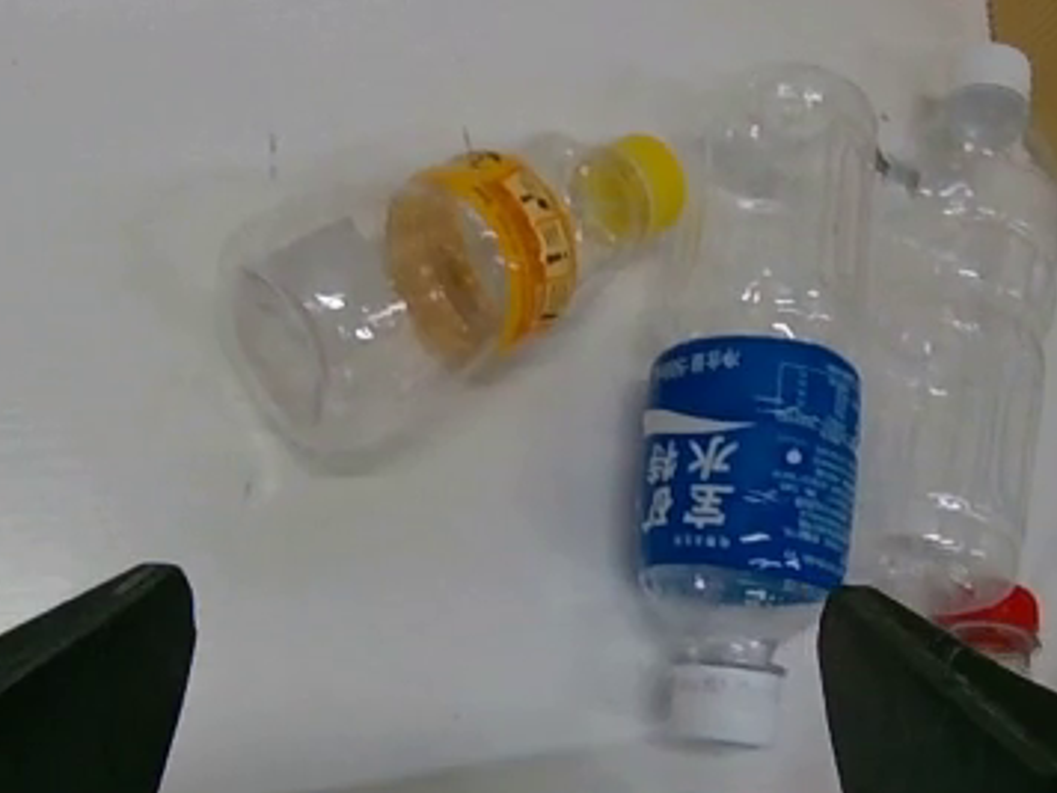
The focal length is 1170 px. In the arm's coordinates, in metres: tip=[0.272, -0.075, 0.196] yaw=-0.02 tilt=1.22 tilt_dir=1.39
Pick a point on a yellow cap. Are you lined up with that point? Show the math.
Yellow cap: pixel (660, 173)
Where the gripper would land if lowered vertically: (255, 718)
Error right in the image ≈ 0.103 m
Error up in the image ≈ 0.166 m
Image right, in the arm's axes = (cos(yaw), sin(yaw)) = (cos(-0.02), sin(-0.02)) = (1.000, -0.020)
Image up, in the arm's axes = (-sin(yaw), cos(yaw)) = (0.020, 1.000)
Move = error right · image right + error up · image up = 0.103 · (1.000, -0.020) + 0.166 · (0.020, 1.000) = (0.106, 0.164) m
New position = tip + move = (0.272, -0.075) + (0.106, 0.164) = (0.378, 0.089) m
Distance to move = √(0.106² + 0.164²) = 0.195 m
Lined up (within 0.02 m)? 0.195 ≥ 0.02, so no
